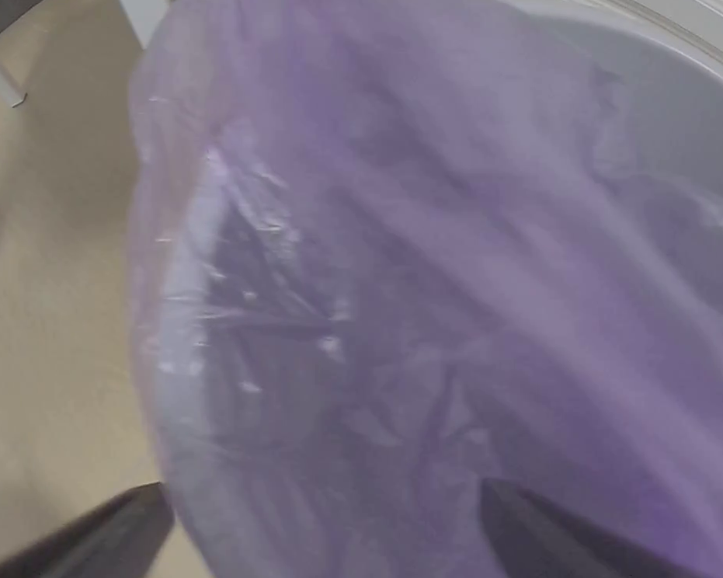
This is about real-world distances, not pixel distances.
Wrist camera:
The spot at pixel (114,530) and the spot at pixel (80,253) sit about 0.397 meters from each other.
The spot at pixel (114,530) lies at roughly 0.067 meters from the camera.
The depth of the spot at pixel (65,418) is 0.297 meters.
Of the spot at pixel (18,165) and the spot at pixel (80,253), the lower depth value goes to the spot at pixel (80,253).
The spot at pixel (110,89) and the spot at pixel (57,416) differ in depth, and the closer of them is the spot at pixel (57,416).
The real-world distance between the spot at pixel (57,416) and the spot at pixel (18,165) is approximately 0.376 meters.
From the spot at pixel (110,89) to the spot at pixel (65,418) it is 0.451 meters.
